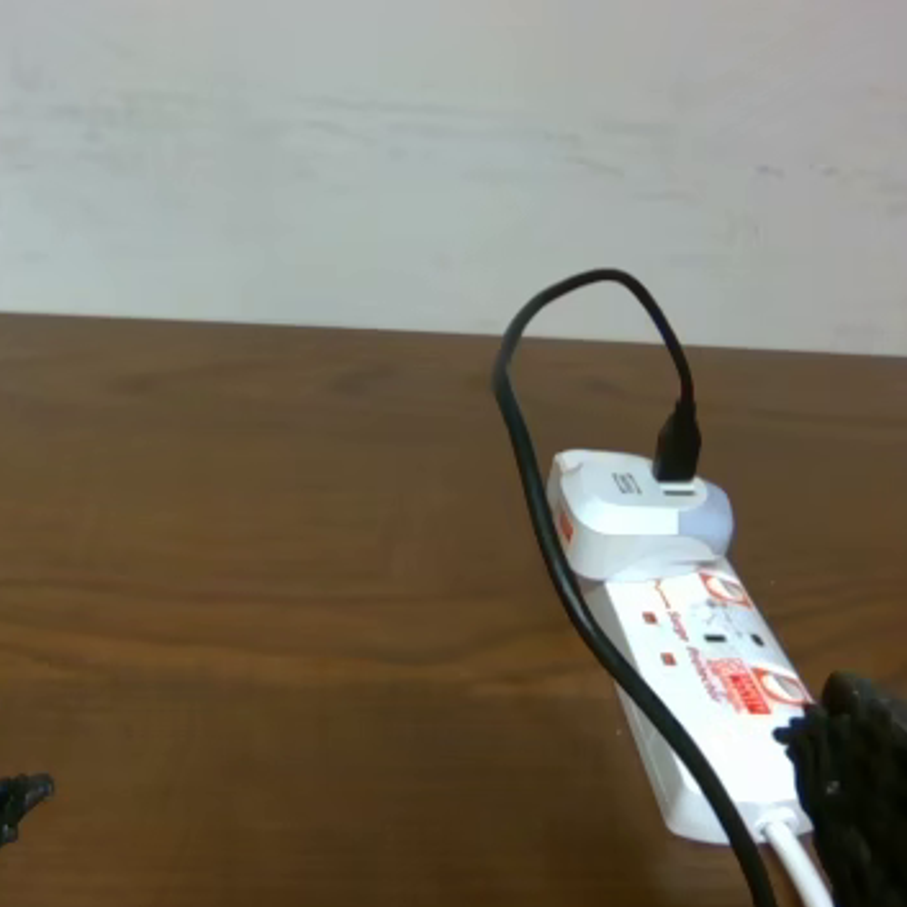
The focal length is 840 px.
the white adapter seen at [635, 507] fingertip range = 26.0 centimetres
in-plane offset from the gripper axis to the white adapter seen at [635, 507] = right by 10.4 centimetres, then down by 8.4 centimetres
